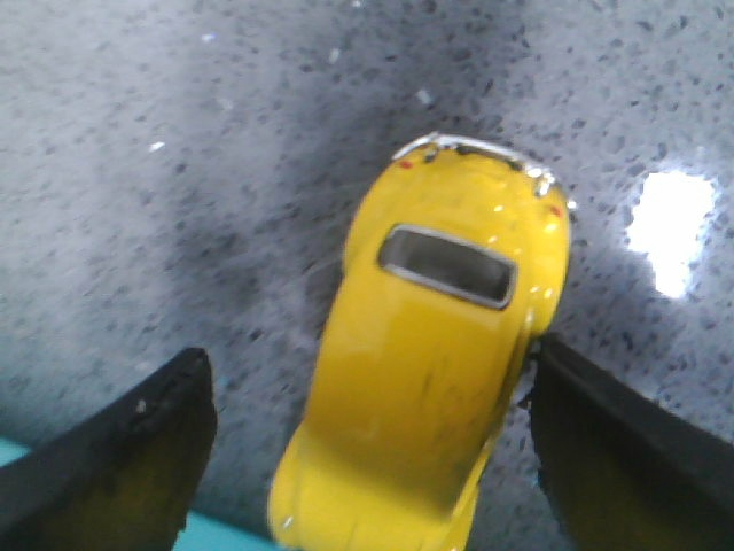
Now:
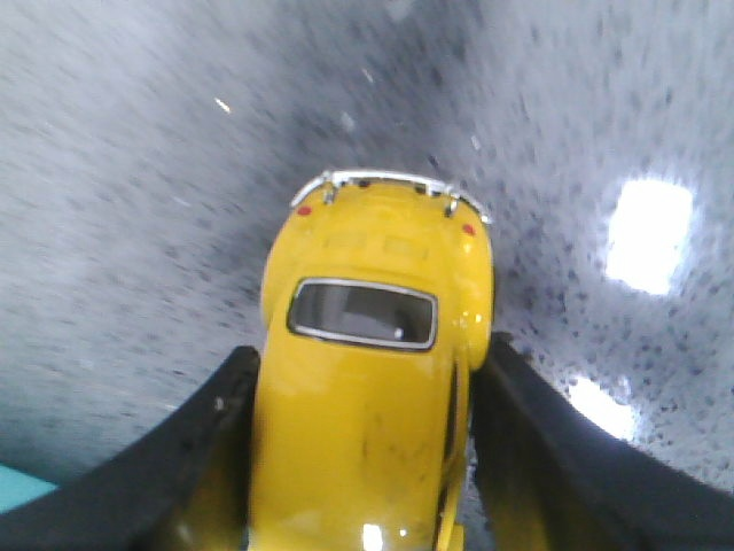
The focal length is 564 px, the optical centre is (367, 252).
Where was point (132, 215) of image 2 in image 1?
[103, 160]
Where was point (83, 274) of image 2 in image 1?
[54, 225]
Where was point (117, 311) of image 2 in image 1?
[89, 264]
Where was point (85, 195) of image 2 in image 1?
[54, 139]
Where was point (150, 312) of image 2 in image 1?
[123, 265]
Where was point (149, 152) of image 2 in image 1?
[119, 91]
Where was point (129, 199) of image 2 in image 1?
[99, 142]
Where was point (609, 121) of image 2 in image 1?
[615, 43]
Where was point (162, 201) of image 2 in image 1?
[133, 144]
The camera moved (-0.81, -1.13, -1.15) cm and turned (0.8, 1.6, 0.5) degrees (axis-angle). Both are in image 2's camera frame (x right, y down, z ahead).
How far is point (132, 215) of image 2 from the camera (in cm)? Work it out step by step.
In image 1: (103, 160)
Lens distortion: small
Without the rotation = (103, 160) rotated by (-0.8, -1.6, -0.5) degrees = (83, 169)
Shift in x = 83 - 132 = -49 px
Pixels from centre = 83 - 367 = -284 px
Depth = (focal length * move right - pixels from centre * move ahead) / shift = (564 * (-0.81) - (-284) * (-1.15)) / (-49) = (-456.84 - 326.6) / (-49) = -783.44 / (-49) = 16.0 cm
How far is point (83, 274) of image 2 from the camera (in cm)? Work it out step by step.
In image 1: (54, 225)
Lens distortion: small
Without the rotation = (54, 225) rotated by (-0.8, -1.6, -0.5) degrees = (33, 235)
Shift in x = 33 - 83 = -50 px
Pixels from centre = 33 - 367 = -334 px
Depth = (focal length * move right - pixels from centre * move ahead) / shift = (564 * (-0.81) - (-334) * (-1.15)) / (-50) = (-456.84 - 384.1) / (-50) = -840.94 / (-50) = 16.8 cm
